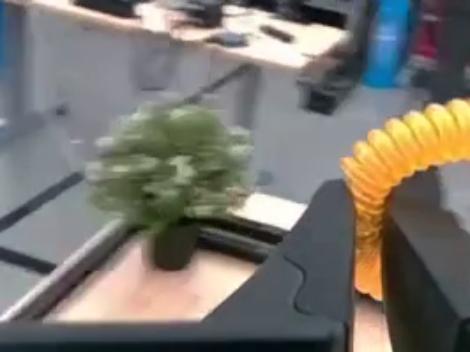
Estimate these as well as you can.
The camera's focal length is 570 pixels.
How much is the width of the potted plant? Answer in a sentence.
In reality, the potted plant is 165 mm wide.

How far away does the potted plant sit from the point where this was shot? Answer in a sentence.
Seen from the camera, the potted plant lies at a depth of 653 mm.

